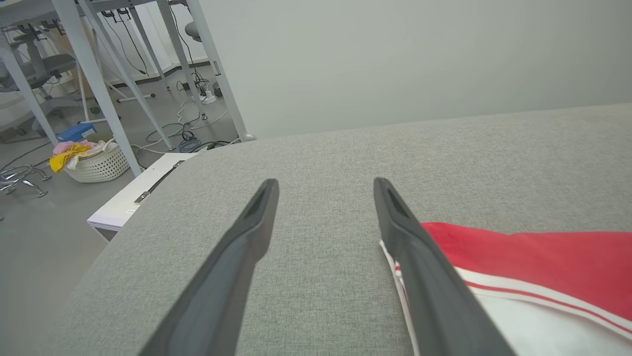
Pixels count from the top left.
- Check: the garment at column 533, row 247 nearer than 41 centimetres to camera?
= Yes.
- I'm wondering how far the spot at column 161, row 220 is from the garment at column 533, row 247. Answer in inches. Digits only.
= 16.0
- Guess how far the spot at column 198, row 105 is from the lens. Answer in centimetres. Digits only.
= 162.1
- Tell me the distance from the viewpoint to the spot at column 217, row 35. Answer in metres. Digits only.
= 0.563
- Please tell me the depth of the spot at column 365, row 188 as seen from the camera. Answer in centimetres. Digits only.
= 28.8
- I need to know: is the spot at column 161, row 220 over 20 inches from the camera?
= No.
